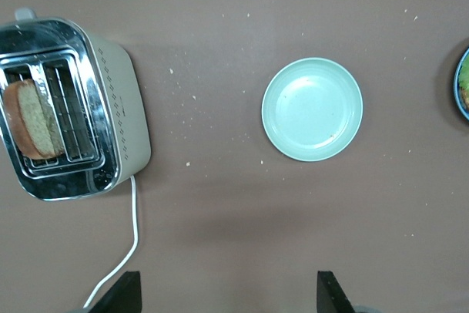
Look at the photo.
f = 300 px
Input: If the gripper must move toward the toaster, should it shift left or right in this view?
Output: Left.
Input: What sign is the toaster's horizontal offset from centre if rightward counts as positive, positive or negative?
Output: Negative.
